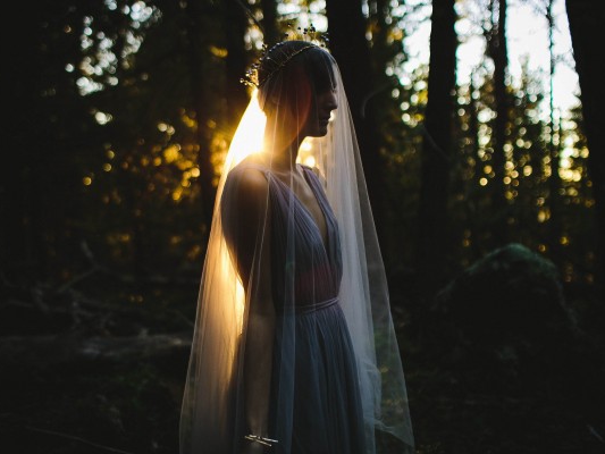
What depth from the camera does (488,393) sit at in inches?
182

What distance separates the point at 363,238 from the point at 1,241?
713cm

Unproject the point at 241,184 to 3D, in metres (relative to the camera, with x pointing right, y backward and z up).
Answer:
(-0.22, -1.71, 0.15)

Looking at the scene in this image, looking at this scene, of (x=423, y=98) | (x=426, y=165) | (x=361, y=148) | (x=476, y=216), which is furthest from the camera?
(x=423, y=98)

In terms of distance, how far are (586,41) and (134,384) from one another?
178 inches

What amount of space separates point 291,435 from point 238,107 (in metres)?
6.44

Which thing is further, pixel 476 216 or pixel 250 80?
pixel 476 216

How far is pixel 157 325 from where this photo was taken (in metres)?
7.47

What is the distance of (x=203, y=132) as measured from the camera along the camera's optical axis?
7.94 m

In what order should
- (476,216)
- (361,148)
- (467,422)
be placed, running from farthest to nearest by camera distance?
(476,216), (361,148), (467,422)

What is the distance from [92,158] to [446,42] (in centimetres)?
673

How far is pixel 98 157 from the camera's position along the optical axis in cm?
939

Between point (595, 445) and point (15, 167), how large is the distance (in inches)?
281

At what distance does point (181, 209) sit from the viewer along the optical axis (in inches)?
536

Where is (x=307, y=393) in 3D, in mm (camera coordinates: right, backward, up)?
(16, -1721, -588)

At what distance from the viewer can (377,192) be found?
5371 mm

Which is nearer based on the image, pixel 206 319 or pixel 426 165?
pixel 206 319

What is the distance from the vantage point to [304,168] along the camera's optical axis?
2.14 metres

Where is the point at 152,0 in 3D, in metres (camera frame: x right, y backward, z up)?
(-1.72, -5.54, 2.59)

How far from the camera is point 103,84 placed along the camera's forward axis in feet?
29.1

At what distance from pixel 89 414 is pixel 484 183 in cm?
659

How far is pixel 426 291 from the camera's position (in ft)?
22.1

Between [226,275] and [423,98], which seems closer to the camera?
[226,275]
